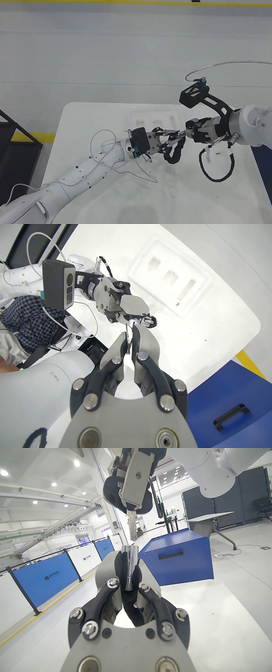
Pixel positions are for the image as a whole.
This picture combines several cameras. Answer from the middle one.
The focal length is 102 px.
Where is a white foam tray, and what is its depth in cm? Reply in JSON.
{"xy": [209, 279], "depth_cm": 39.8}
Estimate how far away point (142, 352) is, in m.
0.08
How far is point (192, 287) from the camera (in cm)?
41.3
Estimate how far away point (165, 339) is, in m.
0.50
